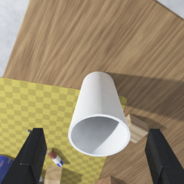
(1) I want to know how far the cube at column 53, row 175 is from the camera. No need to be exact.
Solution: 0.43 meters
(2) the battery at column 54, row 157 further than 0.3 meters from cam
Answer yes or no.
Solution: yes
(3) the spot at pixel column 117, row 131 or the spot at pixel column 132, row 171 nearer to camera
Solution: the spot at pixel column 117, row 131
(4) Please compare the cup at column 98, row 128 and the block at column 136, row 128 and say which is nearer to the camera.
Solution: the cup
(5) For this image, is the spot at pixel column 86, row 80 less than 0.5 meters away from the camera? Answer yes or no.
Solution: yes
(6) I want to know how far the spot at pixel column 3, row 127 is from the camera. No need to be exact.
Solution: 0.38 meters
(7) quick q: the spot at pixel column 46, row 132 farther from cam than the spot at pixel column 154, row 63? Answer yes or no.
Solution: yes
